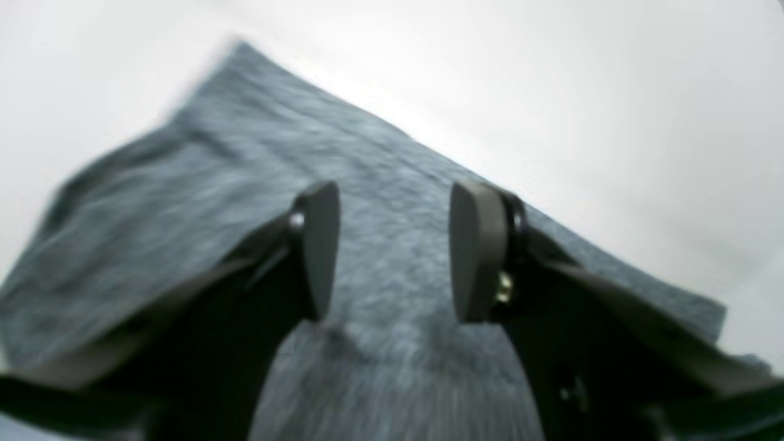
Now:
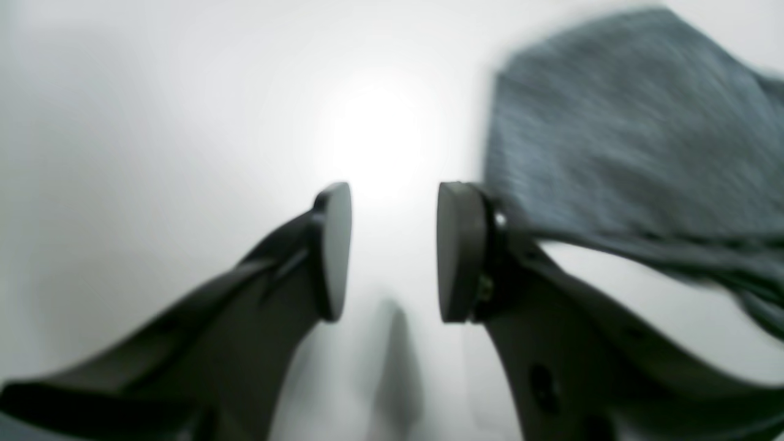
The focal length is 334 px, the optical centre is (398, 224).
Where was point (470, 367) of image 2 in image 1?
out of view
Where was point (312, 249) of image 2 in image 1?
on the gripper
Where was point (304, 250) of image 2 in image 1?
on the gripper
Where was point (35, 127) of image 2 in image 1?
out of view
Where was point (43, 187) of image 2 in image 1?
out of view
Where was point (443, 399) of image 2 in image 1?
out of view
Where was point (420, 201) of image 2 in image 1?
hidden
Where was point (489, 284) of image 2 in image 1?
on the gripper
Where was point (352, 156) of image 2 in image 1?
hidden
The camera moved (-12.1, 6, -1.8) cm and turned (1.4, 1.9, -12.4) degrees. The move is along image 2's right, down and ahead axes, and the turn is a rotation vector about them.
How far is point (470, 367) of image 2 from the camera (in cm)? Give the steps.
In image 1: out of view, so can't triangulate
Depth by eye ~ 16.8 cm
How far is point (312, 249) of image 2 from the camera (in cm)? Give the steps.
In image 1: it moves with the camera, so can't triangulate
Depth by eye ~ 8.6 cm
